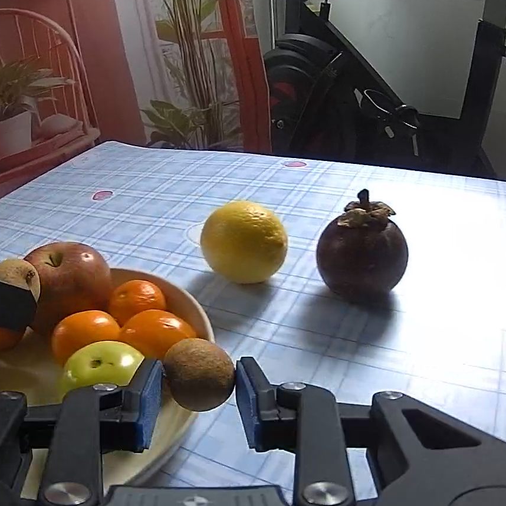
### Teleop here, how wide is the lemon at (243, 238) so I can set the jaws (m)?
The real width of the lemon at (243, 238) is roughly 0.057 m.

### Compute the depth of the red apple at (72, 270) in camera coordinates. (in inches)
Measured from the camera, the red apple at (72, 270) is 10.0 in away.

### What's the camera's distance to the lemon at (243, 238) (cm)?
The depth of the lemon at (243, 238) is 27.5 cm.

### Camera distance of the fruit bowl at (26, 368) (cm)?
The camera is separated from the fruit bowl at (26, 368) by 25.8 cm.

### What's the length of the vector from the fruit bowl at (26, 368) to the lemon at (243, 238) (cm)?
The estimated distance from the lemon at (243, 238) to the fruit bowl at (26, 368) is 16.0 cm.

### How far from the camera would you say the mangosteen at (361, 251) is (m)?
The camera is separated from the mangosteen at (361, 251) by 0.238 m.

